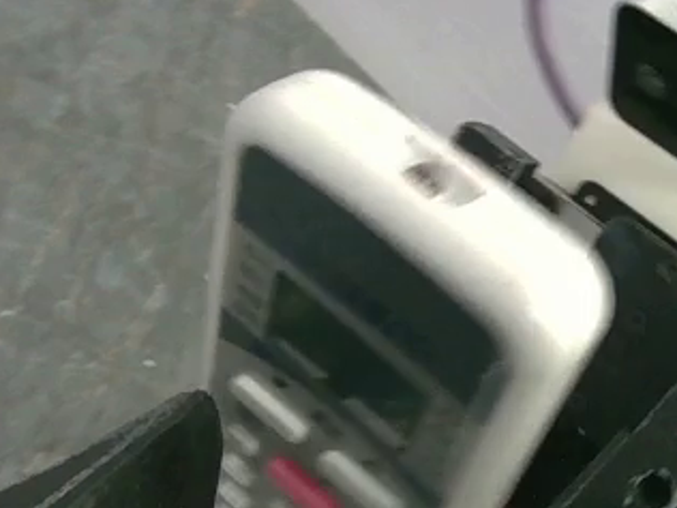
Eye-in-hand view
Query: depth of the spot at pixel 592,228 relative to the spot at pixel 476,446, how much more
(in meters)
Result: 0.090 m.
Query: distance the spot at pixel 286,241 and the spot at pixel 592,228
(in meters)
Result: 0.109 m.
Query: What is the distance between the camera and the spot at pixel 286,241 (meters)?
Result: 0.146 m.
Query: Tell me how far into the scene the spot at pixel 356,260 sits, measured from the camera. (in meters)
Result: 0.138 m.
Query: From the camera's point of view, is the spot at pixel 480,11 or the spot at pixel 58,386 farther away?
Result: The spot at pixel 480,11.
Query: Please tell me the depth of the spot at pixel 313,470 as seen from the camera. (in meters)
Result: 0.166 m.
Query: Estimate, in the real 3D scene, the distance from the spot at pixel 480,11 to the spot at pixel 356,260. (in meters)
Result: 0.631 m.
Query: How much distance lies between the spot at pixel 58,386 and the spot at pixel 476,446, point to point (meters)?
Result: 0.367 m.
